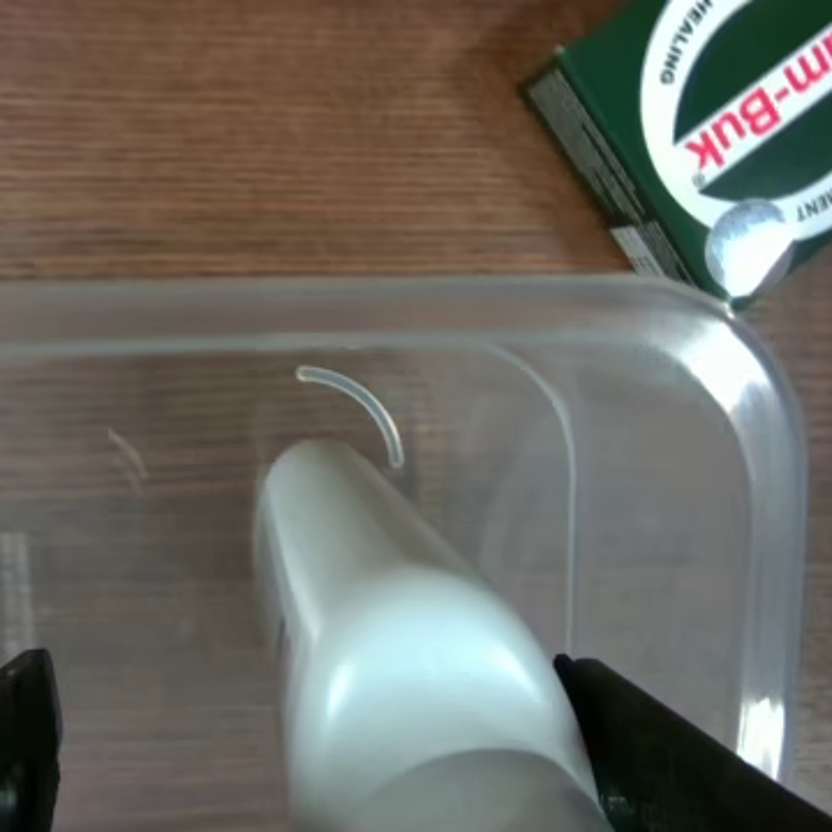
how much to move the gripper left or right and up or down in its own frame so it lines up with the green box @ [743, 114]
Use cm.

right by 7.9 cm; up by 6.4 cm

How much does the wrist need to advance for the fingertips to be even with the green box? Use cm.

7.9 cm

